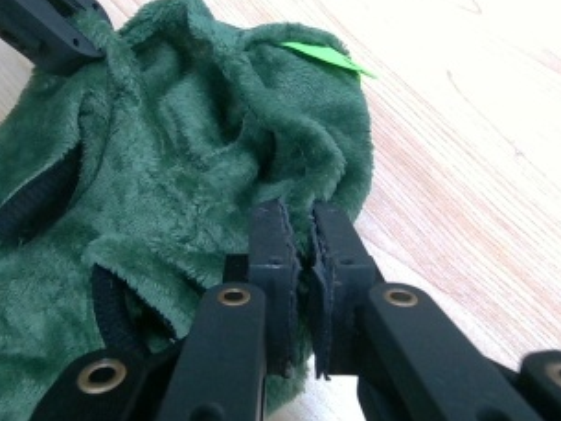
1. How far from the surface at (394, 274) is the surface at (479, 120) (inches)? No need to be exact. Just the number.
4
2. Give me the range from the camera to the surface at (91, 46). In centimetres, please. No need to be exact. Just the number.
13
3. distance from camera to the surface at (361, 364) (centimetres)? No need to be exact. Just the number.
8
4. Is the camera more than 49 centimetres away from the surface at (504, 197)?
Nope
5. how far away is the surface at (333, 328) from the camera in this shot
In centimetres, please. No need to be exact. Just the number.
8
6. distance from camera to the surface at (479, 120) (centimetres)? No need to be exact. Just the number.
21
